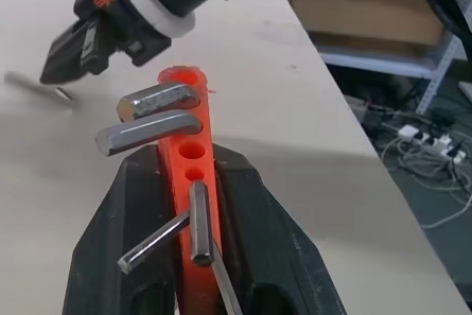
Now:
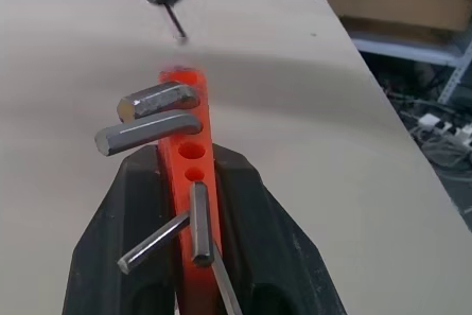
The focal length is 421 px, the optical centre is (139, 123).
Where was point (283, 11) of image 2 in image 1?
[264, 41]
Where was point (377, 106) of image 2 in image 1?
[353, 135]
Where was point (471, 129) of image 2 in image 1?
[448, 140]
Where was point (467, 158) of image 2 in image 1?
[445, 168]
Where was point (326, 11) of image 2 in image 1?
[304, 40]
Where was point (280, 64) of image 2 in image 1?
[263, 95]
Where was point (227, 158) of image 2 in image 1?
on the gripper
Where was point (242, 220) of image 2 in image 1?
on the gripper
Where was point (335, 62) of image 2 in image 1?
[314, 91]
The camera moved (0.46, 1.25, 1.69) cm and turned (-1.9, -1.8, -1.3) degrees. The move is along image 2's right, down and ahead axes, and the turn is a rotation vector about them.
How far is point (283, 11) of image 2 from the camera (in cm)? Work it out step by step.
In image 1: (264, 41)
Lens distortion: small
Without the rotation = (264, 41) rotated by (1.9, 1.8, 1.3) degrees = (281, 29)
Disparity in y = 29 − 11 = 18 px
Pixels from centre = 29 − 123 = -94 px
Depth = (focal length × move down − pixels from centre × move ahead) / disparity = (421 × 1.25 − (-94) × 1.69) / 18 = (526.25 − (-158.86)) / 18 = 685.11 / 18 = 38.1 cm
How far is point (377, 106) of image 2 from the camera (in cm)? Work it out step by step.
In image 1: (353, 135)
Lens distortion: small
Without the rotation = (353, 135) rotated by (1.9, 1.8, 1.3) degrees = (370, 126)
Disparity in y = 126 − 106 = 20 px
Pixels from centre = 126 − 123 = 3 px
Depth = (focal length × move down − pixels from centre × move ahead) / disparity = (421 × 1.25 − 3 × 1.69) / 20 = (526.25 − 5.07) / 20 = 521.18 / 20 = 26.1 cm
